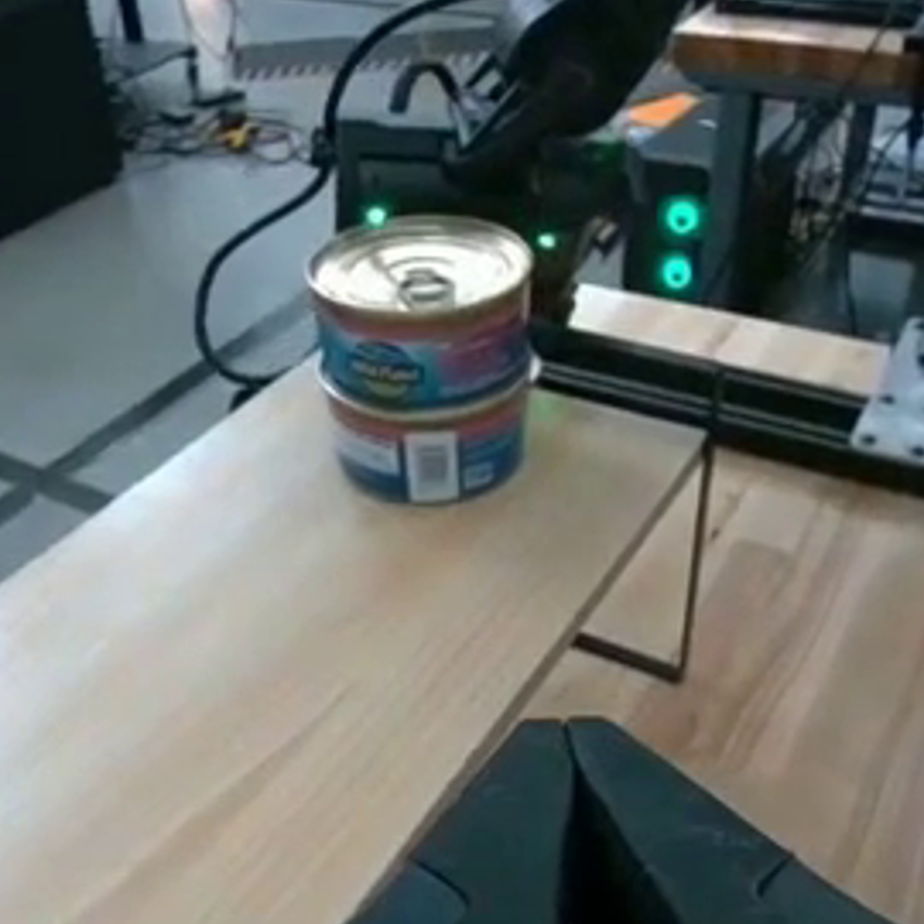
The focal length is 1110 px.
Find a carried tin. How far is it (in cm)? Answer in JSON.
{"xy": [415, 278], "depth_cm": 42.3}
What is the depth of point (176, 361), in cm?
261.1
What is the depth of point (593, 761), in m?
0.093
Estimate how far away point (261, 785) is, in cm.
33.3
